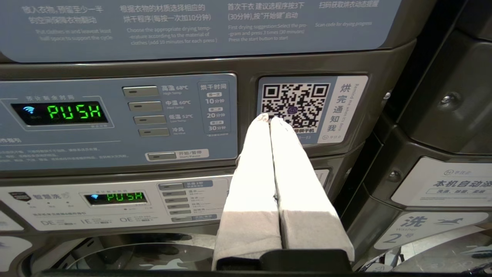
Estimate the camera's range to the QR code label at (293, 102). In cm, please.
About 23.3 cm
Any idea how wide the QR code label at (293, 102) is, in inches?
About 3.8 in
